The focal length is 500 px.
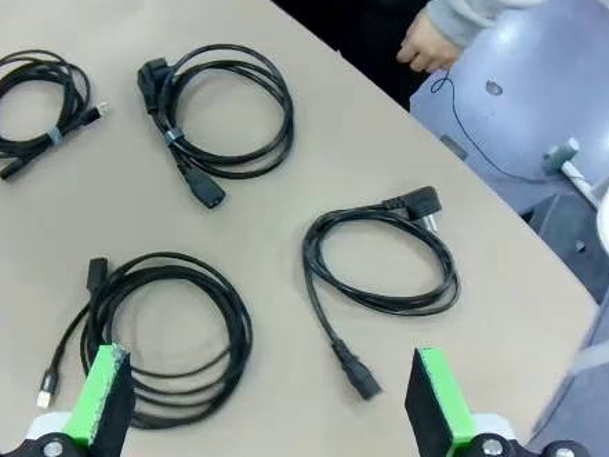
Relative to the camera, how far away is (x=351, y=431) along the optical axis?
0.438 meters

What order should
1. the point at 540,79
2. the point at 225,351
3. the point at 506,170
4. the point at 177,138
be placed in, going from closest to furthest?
the point at 225,351 < the point at 177,138 < the point at 506,170 < the point at 540,79

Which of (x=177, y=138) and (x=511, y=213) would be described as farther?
(x=511, y=213)

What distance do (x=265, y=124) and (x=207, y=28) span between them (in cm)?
16.3

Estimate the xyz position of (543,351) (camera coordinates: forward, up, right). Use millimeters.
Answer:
(510, -136, 271)

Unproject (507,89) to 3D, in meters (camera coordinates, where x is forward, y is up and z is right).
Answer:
(1.944, 0.582, 0.864)

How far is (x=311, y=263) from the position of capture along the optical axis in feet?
1.595

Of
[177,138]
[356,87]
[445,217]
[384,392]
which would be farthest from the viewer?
[356,87]

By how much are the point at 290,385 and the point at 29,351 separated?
245 millimetres

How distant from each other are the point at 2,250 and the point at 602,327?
70.80 inches

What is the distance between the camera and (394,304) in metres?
0.485

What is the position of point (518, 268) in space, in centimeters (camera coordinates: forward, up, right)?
(54.3, -4.6, 24.8)

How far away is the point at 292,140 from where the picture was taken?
21.44 inches

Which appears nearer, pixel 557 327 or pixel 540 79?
pixel 557 327

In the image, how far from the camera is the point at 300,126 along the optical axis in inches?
21.88

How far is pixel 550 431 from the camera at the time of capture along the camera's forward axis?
1379 millimetres

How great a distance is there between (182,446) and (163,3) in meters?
0.532

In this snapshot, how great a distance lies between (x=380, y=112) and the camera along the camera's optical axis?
58.6cm

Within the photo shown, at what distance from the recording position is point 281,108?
56.1cm

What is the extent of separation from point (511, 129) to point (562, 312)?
150.5 centimetres

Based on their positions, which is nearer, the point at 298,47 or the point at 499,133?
the point at 298,47

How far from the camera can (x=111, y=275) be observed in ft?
1.409

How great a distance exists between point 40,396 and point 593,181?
209.6cm
